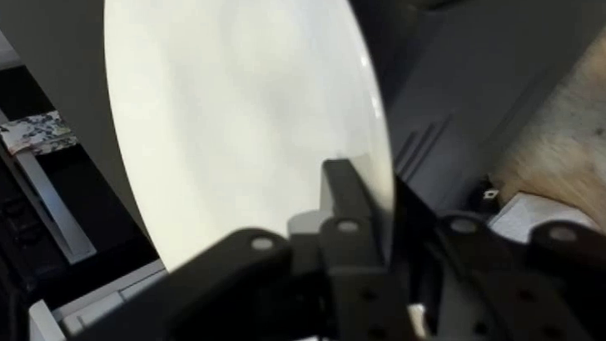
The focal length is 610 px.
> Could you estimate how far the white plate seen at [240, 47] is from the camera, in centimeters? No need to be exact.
19 centimeters.
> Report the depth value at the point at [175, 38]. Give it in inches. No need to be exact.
9 inches.
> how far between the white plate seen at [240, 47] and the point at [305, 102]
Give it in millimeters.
33 millimeters.
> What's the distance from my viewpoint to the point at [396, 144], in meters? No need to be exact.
0.21 meters.
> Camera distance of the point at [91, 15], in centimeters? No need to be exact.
28 centimeters.
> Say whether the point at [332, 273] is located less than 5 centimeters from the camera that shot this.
Nope.
